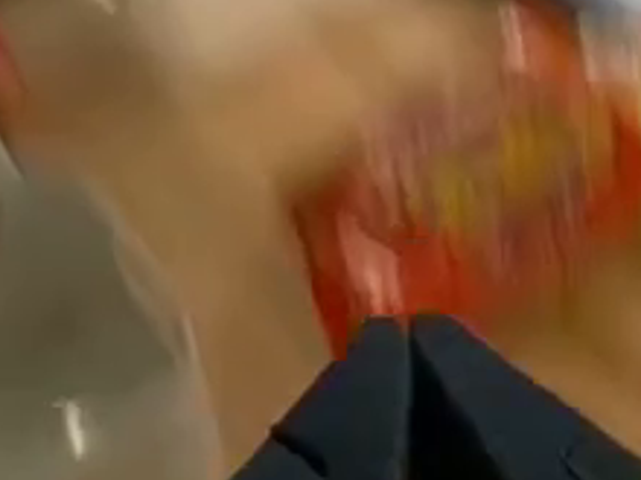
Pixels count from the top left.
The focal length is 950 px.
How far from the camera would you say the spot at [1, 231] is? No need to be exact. 37 centimetres.
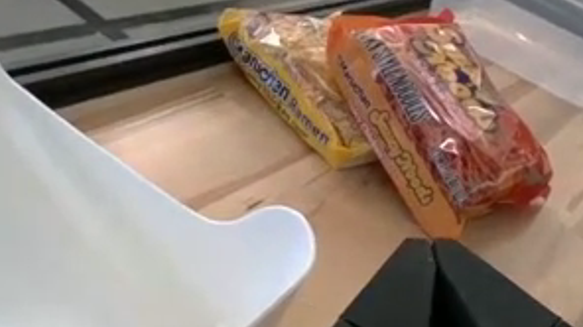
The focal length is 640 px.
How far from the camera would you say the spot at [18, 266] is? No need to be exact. 25 centimetres.
